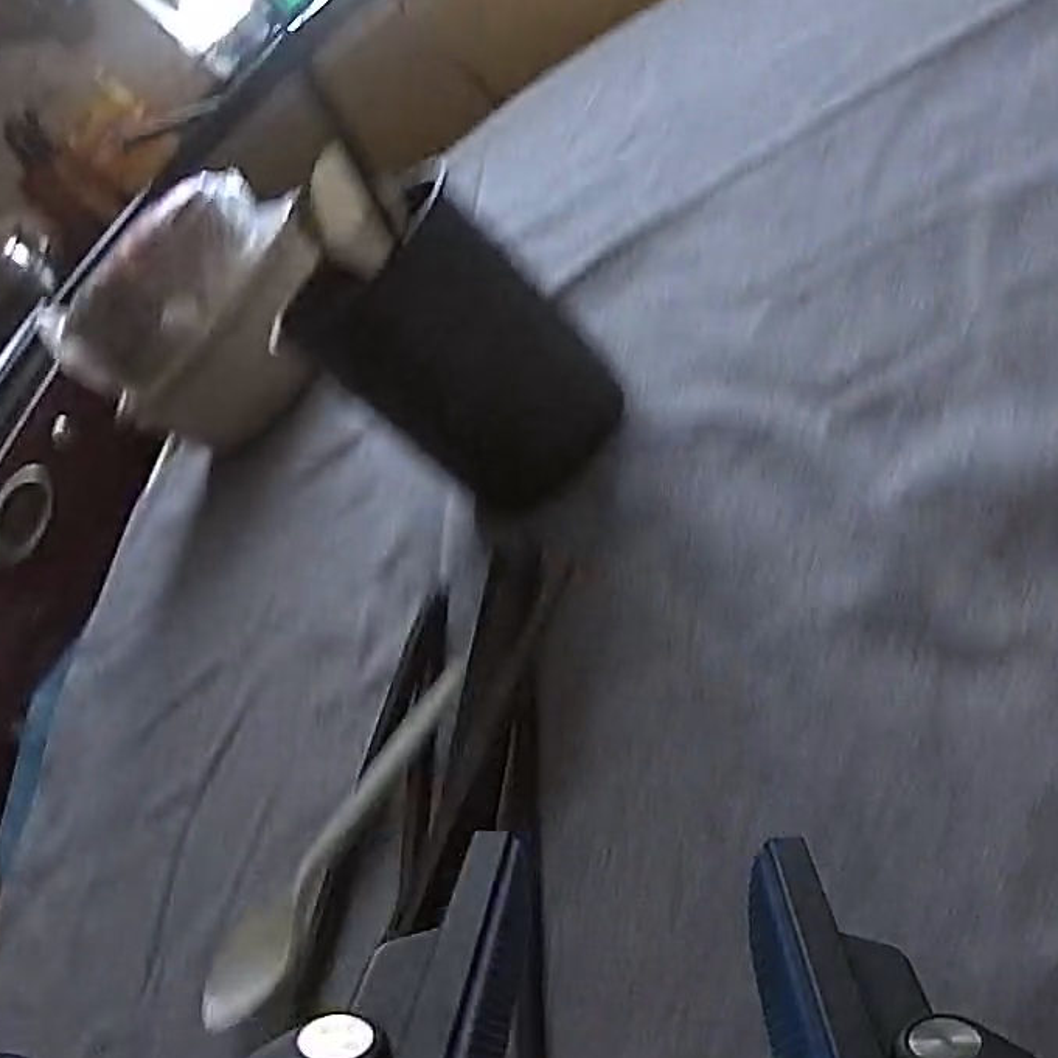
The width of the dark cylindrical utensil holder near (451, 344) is 6.6 cm.
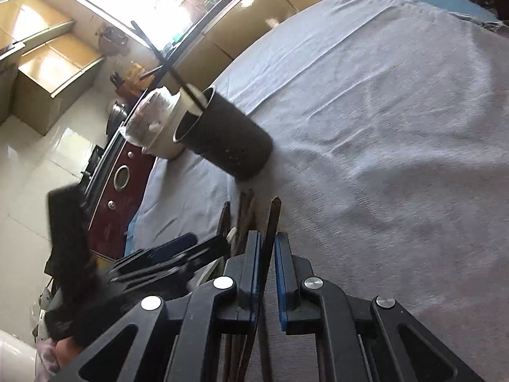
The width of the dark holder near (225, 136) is 6.9 cm.
